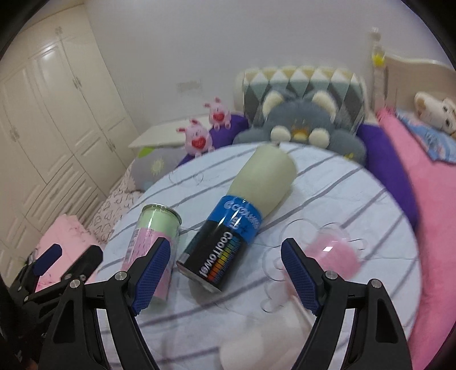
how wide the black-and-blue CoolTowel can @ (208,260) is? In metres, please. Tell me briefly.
Best guess: 0.06 m.
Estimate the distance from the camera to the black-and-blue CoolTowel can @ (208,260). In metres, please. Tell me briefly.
Estimated at 0.17 m.
